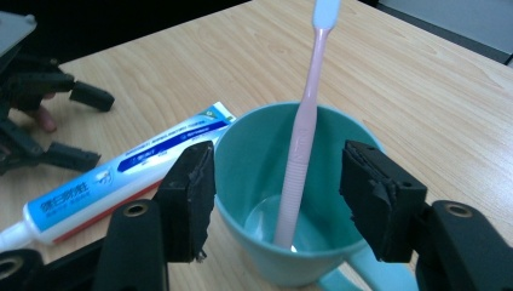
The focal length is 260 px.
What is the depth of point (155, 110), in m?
0.303
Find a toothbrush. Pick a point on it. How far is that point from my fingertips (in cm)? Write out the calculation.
Where the fingertips would meet: at (276, 160), depth ≈ 11.2 cm
Toothbrush: at (299, 146), depth ≈ 14.4 cm
Ahead = object depth - fingertip depth = 14.4 - 11.2 = 3.2 cm
Right of the fingertips ≈ 1.5 cm
Down from the fingertips ≈ -0.6 cm
Distance = sqrt(ahead^2 + right^2 + down^2) = sqrt(3.2^2 + 1.5^2 + (-0.6)^2) = 3.6 cm
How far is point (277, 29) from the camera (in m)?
0.401
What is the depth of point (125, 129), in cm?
28.7
